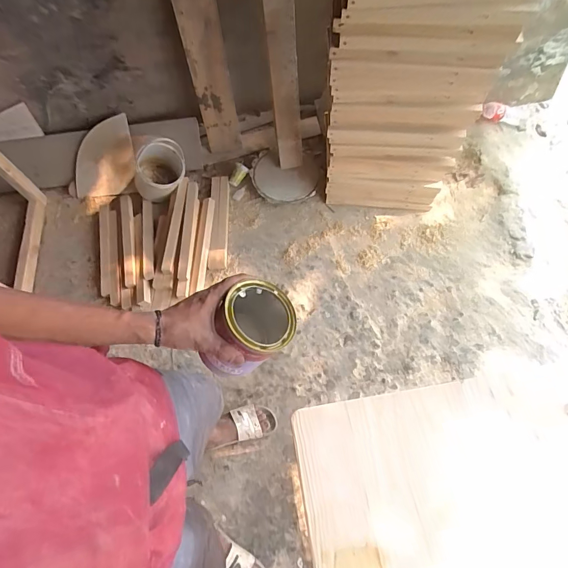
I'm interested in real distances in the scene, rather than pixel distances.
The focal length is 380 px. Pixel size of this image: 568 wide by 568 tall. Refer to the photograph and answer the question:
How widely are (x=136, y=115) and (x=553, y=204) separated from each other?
73.62 inches

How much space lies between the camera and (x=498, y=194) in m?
1.626

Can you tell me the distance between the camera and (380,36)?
96.0 cm

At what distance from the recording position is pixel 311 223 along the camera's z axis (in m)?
1.607

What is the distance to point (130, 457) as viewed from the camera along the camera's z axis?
0.349 metres

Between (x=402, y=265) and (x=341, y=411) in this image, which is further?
(x=402, y=265)

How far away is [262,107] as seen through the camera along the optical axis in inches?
70.15

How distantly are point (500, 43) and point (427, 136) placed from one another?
1.019ft

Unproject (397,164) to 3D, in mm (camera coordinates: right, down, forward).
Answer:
(411, -434, 1396)

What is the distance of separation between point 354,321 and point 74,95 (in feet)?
4.605

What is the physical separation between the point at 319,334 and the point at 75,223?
113.4 centimetres

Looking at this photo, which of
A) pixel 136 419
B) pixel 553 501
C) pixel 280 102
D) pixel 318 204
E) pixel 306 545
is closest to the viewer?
pixel 136 419

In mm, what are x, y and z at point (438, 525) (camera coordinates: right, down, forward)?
(210, 328, 522)

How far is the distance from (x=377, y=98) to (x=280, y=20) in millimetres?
397

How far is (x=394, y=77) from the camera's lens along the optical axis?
1055mm

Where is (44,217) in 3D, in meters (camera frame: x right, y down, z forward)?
(-1.028, -0.284, 1.653)

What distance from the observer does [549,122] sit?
1840 mm

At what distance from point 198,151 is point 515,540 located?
1.673 meters

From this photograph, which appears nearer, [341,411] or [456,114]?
[341,411]

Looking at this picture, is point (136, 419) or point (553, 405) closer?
point (136, 419)

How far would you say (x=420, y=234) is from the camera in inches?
62.45

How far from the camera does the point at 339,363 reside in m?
1.370

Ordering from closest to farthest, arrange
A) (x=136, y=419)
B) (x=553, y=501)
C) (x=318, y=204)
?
(x=136, y=419)
(x=553, y=501)
(x=318, y=204)
